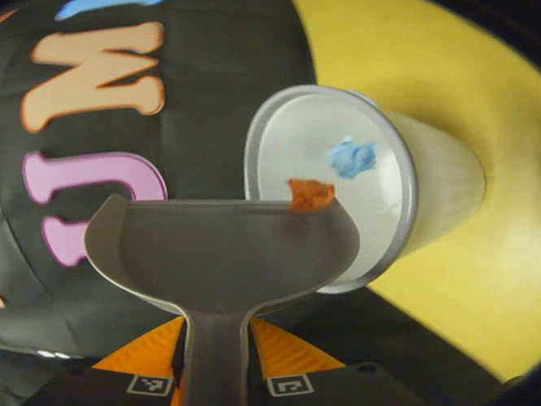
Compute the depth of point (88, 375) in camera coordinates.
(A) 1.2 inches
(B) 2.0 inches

(B) 2.0 inches

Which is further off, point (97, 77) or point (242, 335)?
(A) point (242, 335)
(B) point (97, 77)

(B) point (97, 77)

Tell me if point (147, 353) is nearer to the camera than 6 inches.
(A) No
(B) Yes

(B) Yes

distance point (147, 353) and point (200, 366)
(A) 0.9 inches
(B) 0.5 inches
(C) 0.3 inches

(A) 0.9 inches

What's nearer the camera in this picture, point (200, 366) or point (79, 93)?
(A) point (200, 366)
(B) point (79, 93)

(A) point (200, 366)

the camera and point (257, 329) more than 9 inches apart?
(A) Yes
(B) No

(B) No

